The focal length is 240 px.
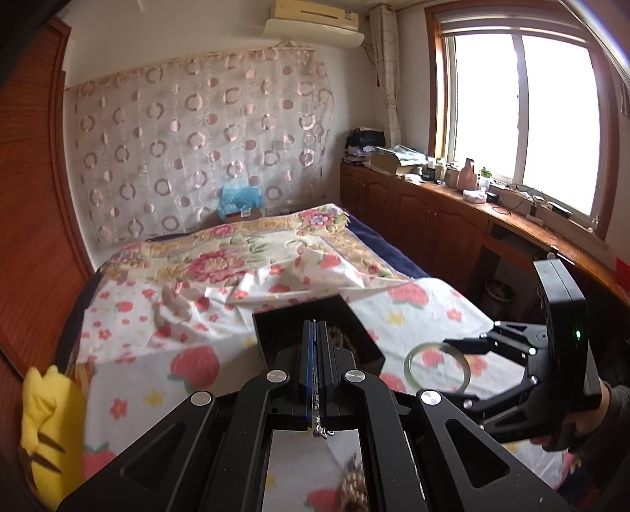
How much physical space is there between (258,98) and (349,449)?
2127 mm

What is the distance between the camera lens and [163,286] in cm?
87.3

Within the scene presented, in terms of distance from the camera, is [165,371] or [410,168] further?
[410,168]

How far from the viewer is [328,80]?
1.675 meters

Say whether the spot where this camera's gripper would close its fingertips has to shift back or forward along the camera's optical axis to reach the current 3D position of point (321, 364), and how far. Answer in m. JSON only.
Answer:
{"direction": "back", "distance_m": 0.037}

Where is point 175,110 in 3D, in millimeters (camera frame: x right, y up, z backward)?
(-1068, 1204, -1330)

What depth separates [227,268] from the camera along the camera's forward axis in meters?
1.014

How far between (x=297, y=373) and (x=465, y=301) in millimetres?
440

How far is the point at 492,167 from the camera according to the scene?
52.82 inches

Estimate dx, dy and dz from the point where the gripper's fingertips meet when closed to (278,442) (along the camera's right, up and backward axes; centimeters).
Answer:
(-3.9, -15.5, -8.3)

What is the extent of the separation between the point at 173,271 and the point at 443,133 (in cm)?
213.3

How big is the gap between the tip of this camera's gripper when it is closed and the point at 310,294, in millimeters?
700

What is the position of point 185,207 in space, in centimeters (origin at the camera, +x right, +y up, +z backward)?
(-107.0, 50.0, -176.4)

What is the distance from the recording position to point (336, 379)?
0.274 ft

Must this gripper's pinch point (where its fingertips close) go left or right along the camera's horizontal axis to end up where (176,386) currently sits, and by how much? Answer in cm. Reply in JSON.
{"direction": "left", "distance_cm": 18.5}

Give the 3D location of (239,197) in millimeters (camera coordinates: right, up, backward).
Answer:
(-631, 588, -1896)

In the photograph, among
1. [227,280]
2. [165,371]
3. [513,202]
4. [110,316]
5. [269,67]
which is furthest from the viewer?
[269,67]

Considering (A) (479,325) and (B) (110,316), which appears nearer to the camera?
(A) (479,325)

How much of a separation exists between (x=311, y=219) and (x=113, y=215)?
5.459 feet

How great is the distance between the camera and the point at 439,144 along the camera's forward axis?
1609mm

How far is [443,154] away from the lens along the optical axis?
1664 mm

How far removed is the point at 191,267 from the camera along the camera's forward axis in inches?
40.00

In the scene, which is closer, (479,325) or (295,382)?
(295,382)

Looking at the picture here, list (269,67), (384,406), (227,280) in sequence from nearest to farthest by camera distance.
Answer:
(384,406) → (227,280) → (269,67)

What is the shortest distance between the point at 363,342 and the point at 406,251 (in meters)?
1.539

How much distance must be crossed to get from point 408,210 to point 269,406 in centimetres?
170.9

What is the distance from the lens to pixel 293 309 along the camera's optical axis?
1.066 feet
